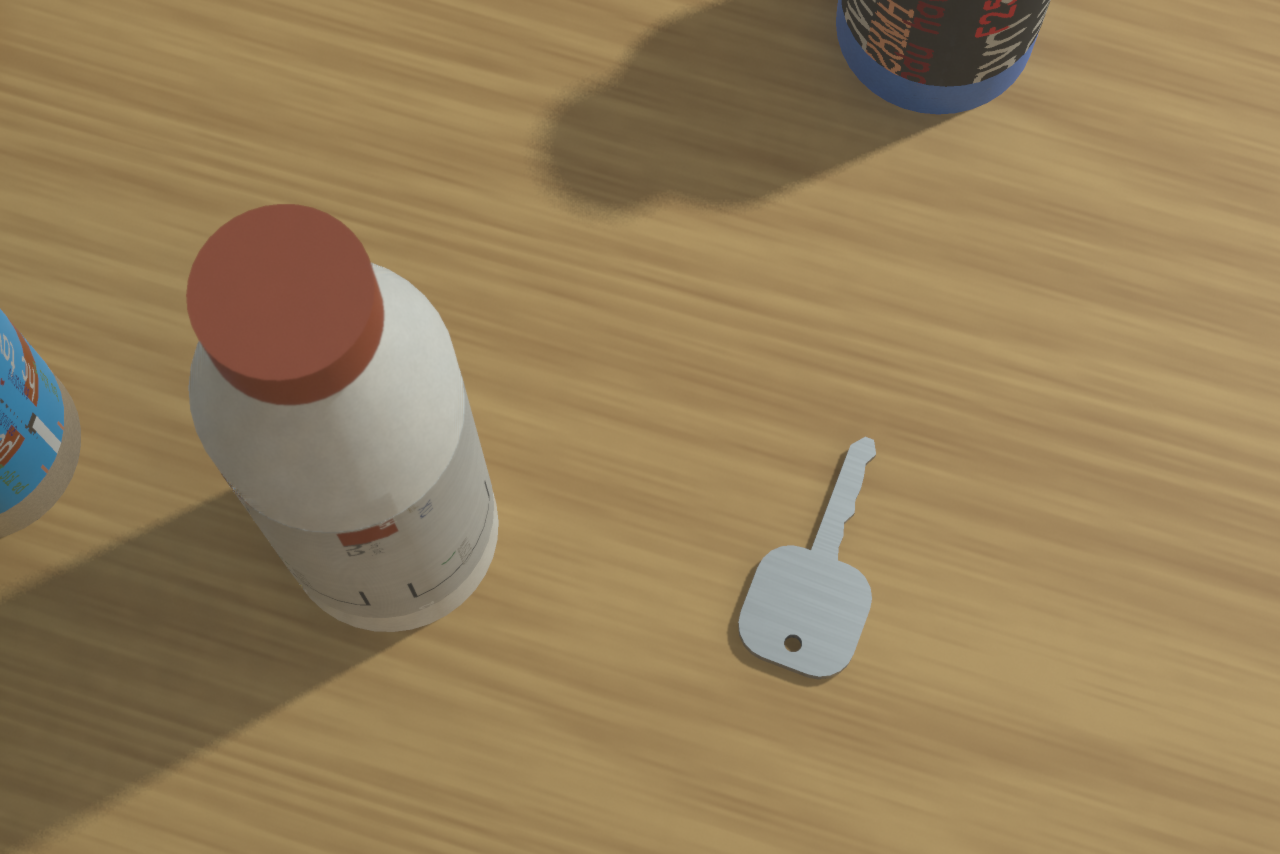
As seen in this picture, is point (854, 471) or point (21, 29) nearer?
point (854, 471)

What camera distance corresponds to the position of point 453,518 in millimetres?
424

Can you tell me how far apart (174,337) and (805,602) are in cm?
15.8

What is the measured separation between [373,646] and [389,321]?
133mm

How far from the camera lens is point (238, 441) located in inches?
14.54

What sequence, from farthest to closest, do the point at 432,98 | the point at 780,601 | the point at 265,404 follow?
1. the point at 432,98
2. the point at 780,601
3. the point at 265,404

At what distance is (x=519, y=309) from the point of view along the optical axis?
0.501 metres

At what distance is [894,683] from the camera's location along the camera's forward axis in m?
0.474

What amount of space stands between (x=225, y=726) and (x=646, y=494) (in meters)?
0.106

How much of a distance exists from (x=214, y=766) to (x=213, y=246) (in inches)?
6.44

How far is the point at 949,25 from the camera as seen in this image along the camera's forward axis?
1.548 ft

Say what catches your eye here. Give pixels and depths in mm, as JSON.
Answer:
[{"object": "key", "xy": [812, 590], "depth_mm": 477}]

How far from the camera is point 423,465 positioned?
382mm

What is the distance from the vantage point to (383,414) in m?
0.366

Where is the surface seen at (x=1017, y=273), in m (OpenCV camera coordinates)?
(0.088, -0.036, 0.502)

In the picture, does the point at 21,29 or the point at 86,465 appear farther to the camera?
the point at 21,29

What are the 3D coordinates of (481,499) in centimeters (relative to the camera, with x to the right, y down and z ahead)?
(-3.3, 1.5, 44.4)

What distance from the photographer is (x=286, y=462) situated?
36.8cm
